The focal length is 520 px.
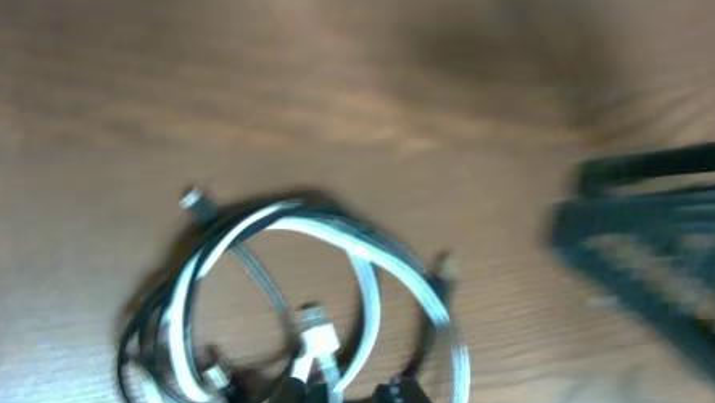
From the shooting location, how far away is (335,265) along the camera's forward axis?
11.85 inches

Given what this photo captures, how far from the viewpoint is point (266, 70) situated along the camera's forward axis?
0.943 ft

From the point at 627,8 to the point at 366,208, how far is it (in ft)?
1.025

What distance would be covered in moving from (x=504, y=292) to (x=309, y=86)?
0.194 meters

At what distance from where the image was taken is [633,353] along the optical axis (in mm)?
432

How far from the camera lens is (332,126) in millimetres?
305

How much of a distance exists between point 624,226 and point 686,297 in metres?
0.026

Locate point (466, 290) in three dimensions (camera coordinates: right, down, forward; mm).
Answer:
(72, 60, 347)

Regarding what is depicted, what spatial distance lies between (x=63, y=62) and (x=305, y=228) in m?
0.141

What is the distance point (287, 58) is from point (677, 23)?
0.396m

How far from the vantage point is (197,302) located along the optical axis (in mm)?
261

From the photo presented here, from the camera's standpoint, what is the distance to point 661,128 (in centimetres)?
46.7

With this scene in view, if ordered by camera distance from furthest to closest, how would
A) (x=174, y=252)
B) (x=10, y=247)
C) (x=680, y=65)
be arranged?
1. (x=680, y=65)
2. (x=174, y=252)
3. (x=10, y=247)

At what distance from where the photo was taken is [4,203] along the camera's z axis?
0.223 m

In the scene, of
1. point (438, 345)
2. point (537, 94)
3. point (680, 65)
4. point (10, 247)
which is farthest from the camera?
point (680, 65)

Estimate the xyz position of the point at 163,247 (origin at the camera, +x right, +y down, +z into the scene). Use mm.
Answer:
(-96, 23, 255)

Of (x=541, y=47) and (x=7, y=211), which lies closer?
(x=7, y=211)

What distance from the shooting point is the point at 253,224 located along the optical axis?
27.2 cm

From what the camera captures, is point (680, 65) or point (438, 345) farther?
point (680, 65)

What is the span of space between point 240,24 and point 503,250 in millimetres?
225

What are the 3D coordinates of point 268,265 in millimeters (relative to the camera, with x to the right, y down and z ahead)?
(-48, 34, 281)

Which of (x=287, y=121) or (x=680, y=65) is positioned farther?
(x=680, y=65)

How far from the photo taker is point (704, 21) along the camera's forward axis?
1.685 ft
